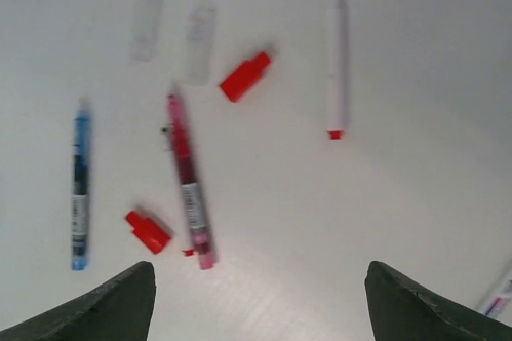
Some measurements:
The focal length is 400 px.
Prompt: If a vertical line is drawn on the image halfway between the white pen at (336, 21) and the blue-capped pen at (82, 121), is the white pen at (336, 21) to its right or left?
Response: Right

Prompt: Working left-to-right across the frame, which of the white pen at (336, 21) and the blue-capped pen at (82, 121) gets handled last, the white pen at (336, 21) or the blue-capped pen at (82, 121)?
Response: The white pen

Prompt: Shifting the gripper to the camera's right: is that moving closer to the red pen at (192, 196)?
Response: No

